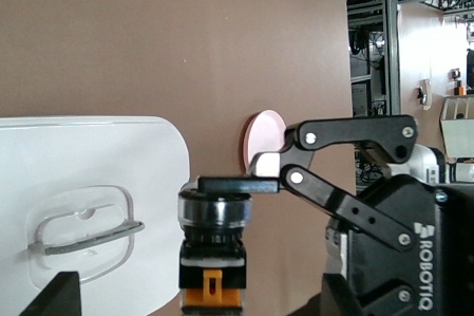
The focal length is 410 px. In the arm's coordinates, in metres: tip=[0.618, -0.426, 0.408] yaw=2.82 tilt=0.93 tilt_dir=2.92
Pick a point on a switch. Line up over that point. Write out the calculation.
Switch: at (213, 265)
Going straight down, the gripper lands at: (200, 295)
Gap right in the image ≈ 0.003 m
Gap up in the image ≈ 0.013 m
Image right, in the arm's axes = (cos(yaw), sin(yaw)) = (cos(2.82), sin(2.82)) = (-0.949, 0.316)
Image up, in the arm's axes = (-sin(yaw), cos(yaw)) = (-0.316, -0.949)
Move = gap right × image right + gap up × image up = 0.003 × (-0.949, 0.316) + 0.013 × (-0.316, -0.949) = (-0.007, -0.011) m
Target = tip + move = (0.618, -0.426) + (-0.007, -0.011) = (0.611, -0.437) m
Distance to move = √((-0.007)² + (-0.011)²) = 0.013 m
Already lined up (within 0.02 m)? 0.013 < 0.02, so yes
